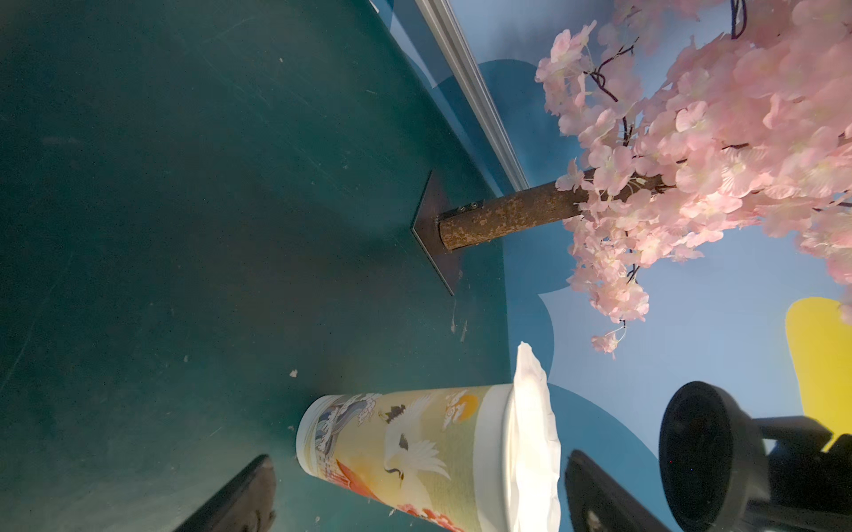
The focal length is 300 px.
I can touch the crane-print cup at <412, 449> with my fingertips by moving 0.2 in left, 2.7 in down and 1.9 in forward.
